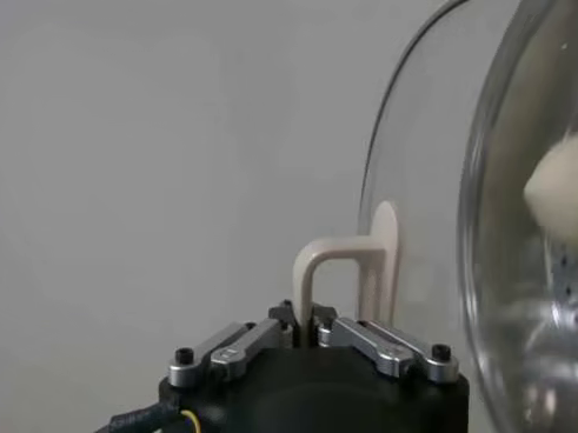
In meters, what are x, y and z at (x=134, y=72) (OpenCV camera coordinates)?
(-0.215, -0.200, 0.533)

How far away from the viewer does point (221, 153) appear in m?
0.538

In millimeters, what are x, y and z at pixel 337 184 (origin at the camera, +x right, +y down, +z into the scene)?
(65, -44, 528)

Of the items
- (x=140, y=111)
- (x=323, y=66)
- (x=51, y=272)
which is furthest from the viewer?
(x=51, y=272)

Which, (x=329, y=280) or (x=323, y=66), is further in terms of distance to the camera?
(x=329, y=280)

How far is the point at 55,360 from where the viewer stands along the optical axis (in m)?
0.616

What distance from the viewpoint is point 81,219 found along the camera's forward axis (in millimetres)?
575

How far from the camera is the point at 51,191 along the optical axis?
0.572m

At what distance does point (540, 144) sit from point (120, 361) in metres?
0.625

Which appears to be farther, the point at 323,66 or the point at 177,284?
the point at 177,284

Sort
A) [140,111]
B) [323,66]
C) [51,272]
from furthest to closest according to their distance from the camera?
[51,272]
[140,111]
[323,66]

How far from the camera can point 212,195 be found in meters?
0.549

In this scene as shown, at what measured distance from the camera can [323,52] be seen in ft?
1.649

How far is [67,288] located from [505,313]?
0.594 metres

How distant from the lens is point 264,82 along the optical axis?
20.33 inches

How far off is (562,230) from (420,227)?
272 millimetres

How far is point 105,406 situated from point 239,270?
0.335m

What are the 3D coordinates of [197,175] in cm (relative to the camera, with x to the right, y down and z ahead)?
(-13.1, -5.7, 54.6)

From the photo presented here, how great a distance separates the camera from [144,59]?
529 millimetres

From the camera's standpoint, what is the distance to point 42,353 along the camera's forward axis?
61.7cm

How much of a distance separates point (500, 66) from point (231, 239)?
0.387 meters

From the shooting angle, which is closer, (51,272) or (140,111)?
(140,111)

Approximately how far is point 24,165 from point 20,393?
385 mm
